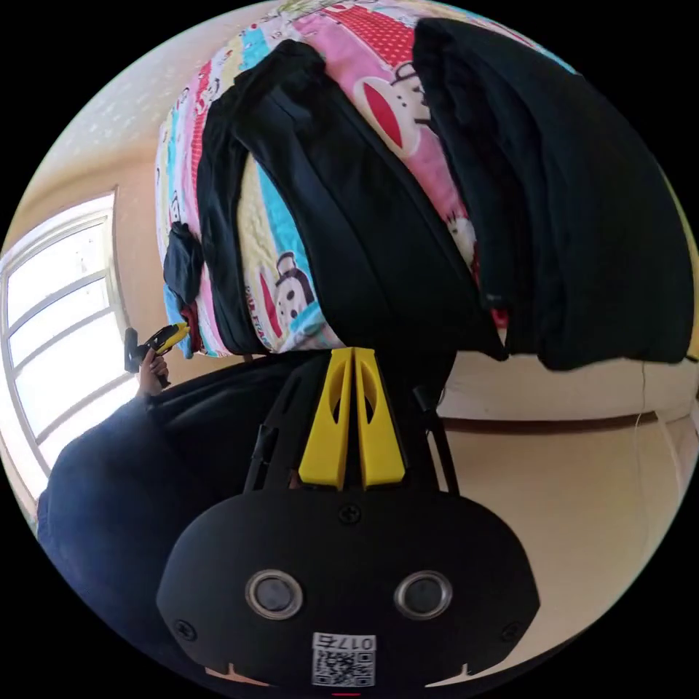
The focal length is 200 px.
depth reading for pixel (360, 219) ... 24.0 cm
direct distance pixel (435, 304)–pixel (360, 219) ... 15.1 cm
pixel (397, 502) distance to camera ... 4.6 cm
pixel (284, 277) distance from lens ... 36.6 cm
pixel (250, 238) z distance from camera ... 37.7 cm
pixel (435, 304) vs pixel (220, 263) farther ... Pixel (220, 263)
straight-line distance pixel (250, 238) to pixel (284, 277) ... 14.3 cm
range to pixel (470, 320) ... 21.9 cm
